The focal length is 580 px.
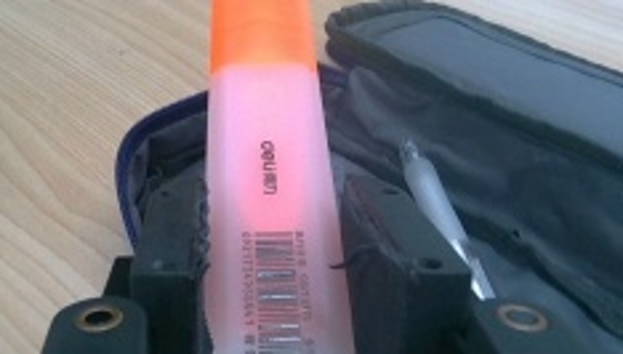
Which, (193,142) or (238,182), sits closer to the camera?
(238,182)

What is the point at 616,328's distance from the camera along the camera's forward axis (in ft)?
0.67

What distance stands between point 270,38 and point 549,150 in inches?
4.89

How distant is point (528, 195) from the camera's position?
228mm

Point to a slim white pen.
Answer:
[440, 222]

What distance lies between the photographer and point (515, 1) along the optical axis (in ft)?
1.18

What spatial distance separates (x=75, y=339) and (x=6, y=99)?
0.26 metres

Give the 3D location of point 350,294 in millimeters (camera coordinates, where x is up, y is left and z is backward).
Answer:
(-19, -6, -93)

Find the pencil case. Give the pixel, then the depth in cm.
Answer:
[597, 139], 21.2 cm

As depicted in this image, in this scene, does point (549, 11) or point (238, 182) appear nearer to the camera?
point (238, 182)

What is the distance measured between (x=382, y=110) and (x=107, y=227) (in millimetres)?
125

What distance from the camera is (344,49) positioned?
26.4cm

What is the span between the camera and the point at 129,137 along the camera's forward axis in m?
0.20

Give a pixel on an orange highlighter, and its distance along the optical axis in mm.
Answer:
(267, 203), 102 mm

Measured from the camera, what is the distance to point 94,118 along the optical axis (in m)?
0.27

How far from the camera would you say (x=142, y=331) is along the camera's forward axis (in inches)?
2.60

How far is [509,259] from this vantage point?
0.22 meters

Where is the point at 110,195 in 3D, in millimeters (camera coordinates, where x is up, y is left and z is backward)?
(-8, 87, -240)

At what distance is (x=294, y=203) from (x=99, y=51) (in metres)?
0.25
